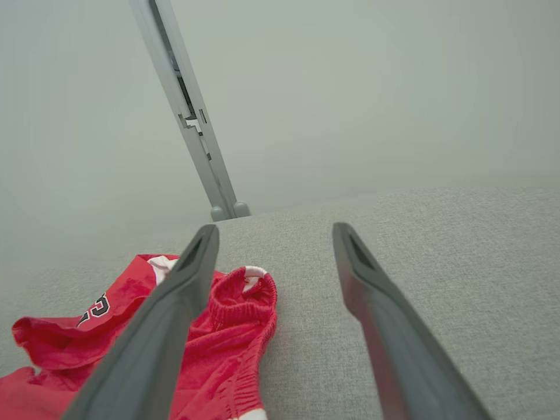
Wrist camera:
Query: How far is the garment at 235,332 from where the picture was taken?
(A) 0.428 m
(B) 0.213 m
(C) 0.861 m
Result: B
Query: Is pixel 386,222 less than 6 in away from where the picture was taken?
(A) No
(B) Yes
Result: A
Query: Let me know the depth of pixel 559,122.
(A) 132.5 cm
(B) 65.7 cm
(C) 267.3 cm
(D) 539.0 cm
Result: B
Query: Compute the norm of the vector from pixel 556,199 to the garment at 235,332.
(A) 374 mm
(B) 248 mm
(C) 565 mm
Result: A
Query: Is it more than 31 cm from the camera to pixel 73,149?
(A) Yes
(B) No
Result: A
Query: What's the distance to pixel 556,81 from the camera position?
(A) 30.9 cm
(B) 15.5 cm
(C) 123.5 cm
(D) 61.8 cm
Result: D
